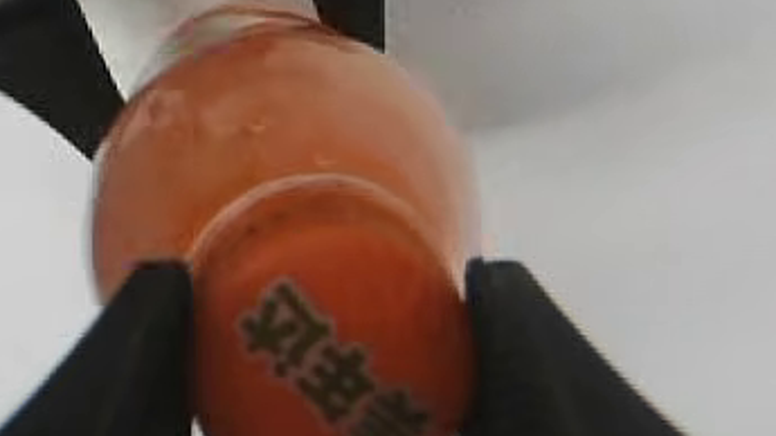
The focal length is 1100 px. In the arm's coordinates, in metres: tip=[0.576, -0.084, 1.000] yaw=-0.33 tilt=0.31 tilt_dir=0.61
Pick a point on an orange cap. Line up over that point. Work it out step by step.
Orange cap: at (334, 362)
Spot straight below the gripper: (331, 352)
Offset right in the picture ≈ -0.003 m
Offset up in the picture ≈ 0.004 m
Picture right, in the arm's axes = (cos(yaw), sin(yaw)) = (cos(-0.33), sin(-0.33)) = (0.946, -0.324)
Picture up, in the arm's axes = (-sin(yaw), cos(yaw)) = (0.324, 0.946)
Move = offset right × picture right + offset up × picture up = -0.003 × (0.946, -0.324) + 0.004 × (0.324, 0.946) = (-0.002, 0.005) m
New position = tip + move = (0.576, -0.084) + (-0.002, 0.005) = (0.574, -0.079) m
Length of the move = √((-0.002)² + 0.005²) = 0.005 m
Lined up to begin with (within 0.02 m)? 0.005 < 0.02, so yes
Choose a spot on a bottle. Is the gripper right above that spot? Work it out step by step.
Bottle: at (320, 306)
Spot straight below the gripper: (331, 352)
Offset right in the picture ≈ -0.004 m
Offset up in the picture ≈ 0.010 m
Picture right, in the arm's axes = (cos(yaw), sin(yaw)) = (cos(-0.33), sin(-0.33)) = (0.946, -0.324)
Picture up, in the arm's axes = (-sin(yaw), cos(yaw)) = (0.324, 0.946)
Move = offset right × picture right + offset up × picture up = -0.004 × (0.946, -0.324) + 0.010 × (0.324, 0.946) = (-0.001, 0.011) m
New position = tip + move = (0.576, -0.084) + (-0.001, 0.011) = (0.575, -0.073) m
Length of the move = √((-0.001)² + 0.011²) = 0.011 m
Lined up (within 0.02 m)? 0.011 < 0.02, so yes
